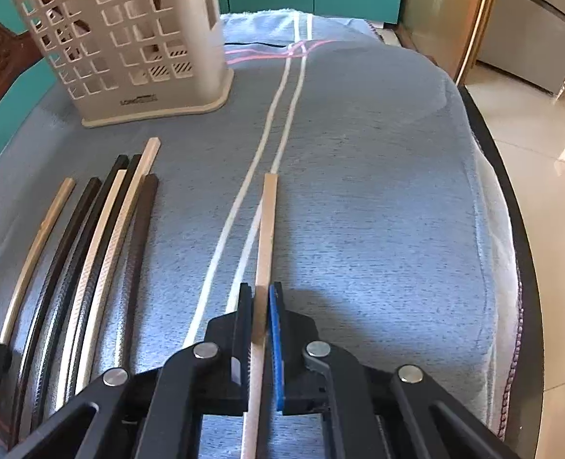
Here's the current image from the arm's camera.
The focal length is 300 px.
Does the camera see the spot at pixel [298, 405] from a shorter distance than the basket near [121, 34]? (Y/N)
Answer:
Y
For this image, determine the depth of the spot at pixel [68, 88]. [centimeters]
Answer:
17.0cm
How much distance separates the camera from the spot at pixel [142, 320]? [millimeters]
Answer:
125mm
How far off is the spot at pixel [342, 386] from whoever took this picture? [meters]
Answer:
0.067m
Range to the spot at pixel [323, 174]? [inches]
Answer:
6.3in
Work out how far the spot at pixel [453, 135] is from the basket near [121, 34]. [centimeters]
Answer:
22.4cm
